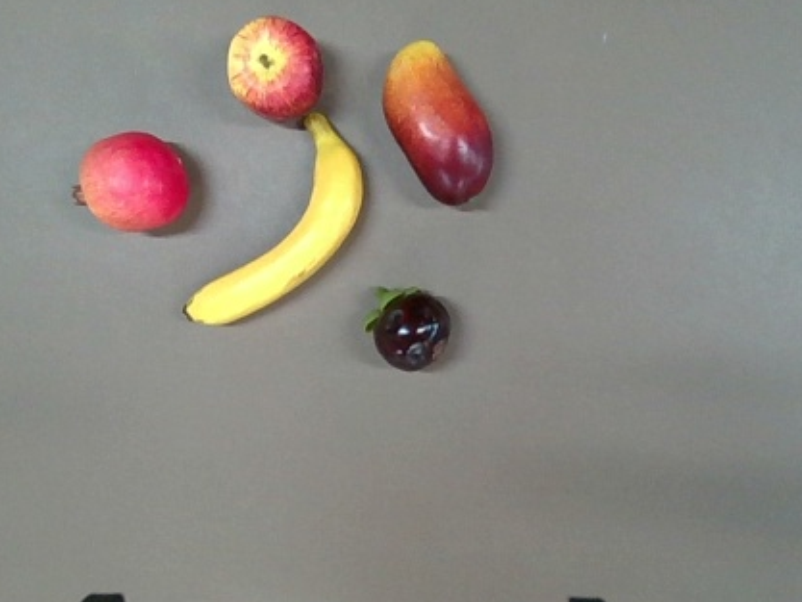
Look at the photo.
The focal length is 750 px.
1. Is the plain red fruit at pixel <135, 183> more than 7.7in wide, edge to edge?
no
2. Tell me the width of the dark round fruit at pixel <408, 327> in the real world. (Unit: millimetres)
61mm
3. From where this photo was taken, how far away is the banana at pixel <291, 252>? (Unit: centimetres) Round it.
57cm
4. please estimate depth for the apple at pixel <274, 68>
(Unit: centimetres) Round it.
53cm
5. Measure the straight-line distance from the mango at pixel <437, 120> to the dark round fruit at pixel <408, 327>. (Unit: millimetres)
151mm
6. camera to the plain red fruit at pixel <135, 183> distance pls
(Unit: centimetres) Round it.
55cm
